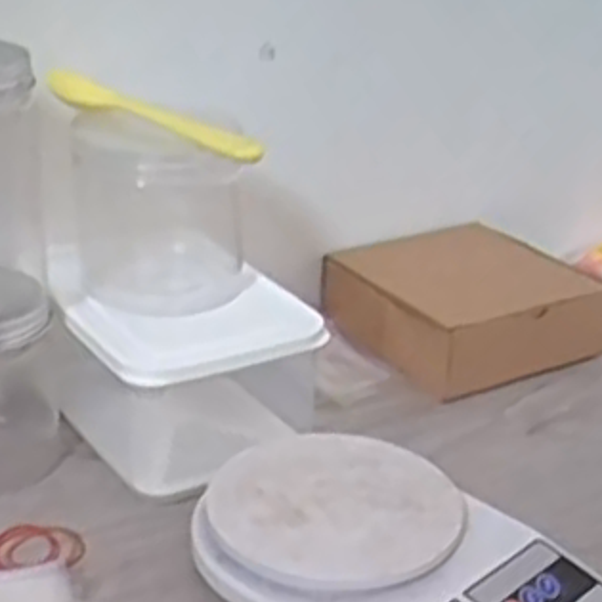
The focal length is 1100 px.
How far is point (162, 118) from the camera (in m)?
0.594
